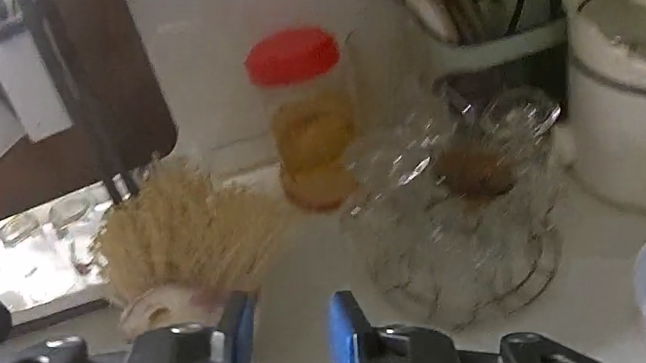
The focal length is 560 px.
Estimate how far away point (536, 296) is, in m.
0.42
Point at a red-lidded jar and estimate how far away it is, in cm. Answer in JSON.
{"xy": [297, 68], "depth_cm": 51.7}
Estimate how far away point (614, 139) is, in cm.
43.6
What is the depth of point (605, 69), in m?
0.41
